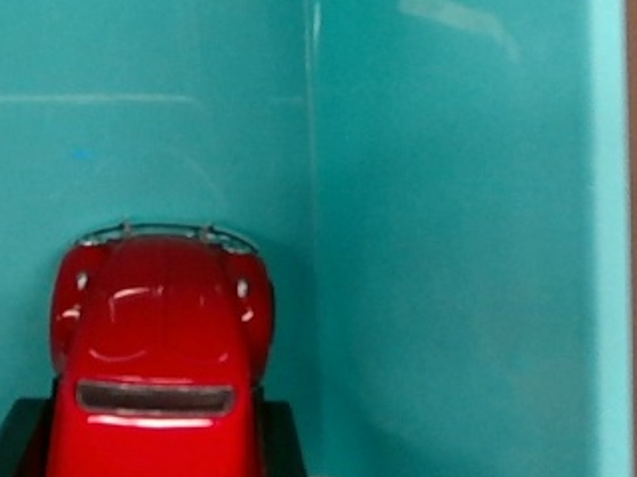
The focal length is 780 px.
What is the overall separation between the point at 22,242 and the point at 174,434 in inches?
2.89

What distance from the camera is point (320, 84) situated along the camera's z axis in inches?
7.33

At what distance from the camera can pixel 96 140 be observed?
0.175 metres

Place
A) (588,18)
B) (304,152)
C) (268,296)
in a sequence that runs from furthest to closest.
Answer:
(304,152), (268,296), (588,18)

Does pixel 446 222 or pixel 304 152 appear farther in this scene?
pixel 304 152

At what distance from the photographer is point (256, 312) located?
151 mm

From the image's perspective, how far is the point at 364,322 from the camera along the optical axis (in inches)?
6.94

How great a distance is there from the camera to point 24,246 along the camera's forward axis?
0.572 feet

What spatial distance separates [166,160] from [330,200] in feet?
0.131

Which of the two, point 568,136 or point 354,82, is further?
point 354,82

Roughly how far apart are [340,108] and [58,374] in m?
0.084

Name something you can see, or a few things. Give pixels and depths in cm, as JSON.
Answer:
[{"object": "red beetle toy", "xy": [156, 452], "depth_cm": 12.3}]

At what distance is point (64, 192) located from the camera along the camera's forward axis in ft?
0.574

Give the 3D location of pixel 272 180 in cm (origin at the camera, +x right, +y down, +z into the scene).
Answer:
(-1.1, -1.4, 18.8)

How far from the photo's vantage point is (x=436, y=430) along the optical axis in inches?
5.87

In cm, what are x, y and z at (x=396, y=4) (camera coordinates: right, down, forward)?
(1.5, -4.5, 14.8)

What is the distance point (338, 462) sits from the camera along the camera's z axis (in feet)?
0.647
